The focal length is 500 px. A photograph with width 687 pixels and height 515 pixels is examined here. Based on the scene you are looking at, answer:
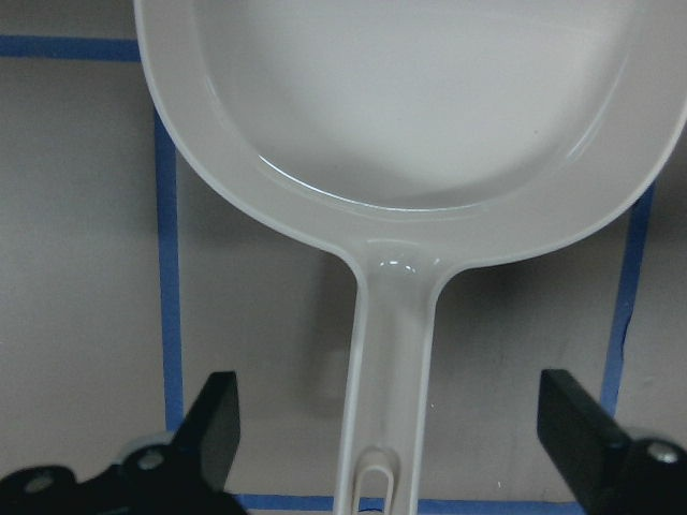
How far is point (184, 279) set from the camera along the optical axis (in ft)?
0.84

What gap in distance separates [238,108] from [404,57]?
0.263 feet

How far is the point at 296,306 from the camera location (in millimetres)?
260

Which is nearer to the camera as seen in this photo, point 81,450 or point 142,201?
point 142,201

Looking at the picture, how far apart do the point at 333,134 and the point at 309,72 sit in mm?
30

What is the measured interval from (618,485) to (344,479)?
0.12 metres

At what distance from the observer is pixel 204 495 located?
0.09 meters

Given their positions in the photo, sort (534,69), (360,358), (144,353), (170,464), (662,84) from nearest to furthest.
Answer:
(170,464) < (360,358) < (662,84) < (534,69) < (144,353)

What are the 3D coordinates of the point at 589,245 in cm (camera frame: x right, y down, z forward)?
(12.2, -0.6, 25.8)

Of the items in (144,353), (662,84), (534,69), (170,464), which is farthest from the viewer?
(144,353)

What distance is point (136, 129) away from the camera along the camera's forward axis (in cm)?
24.0

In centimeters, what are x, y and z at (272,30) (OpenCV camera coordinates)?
(-3.6, -10.3, 22.8)

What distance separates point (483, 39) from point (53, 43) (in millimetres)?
199

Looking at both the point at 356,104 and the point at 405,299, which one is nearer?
the point at 405,299

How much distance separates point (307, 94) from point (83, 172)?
0.378 ft

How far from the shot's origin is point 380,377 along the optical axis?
193 mm

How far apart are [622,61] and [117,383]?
0.980 feet

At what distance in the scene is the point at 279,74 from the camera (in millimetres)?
232

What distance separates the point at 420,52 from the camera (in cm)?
23.3

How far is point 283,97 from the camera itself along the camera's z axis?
0.769 feet

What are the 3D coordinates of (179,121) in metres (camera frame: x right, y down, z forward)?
(-0.065, -0.051, 0.190)

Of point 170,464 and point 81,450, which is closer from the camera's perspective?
point 170,464

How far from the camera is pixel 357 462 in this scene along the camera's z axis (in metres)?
0.19
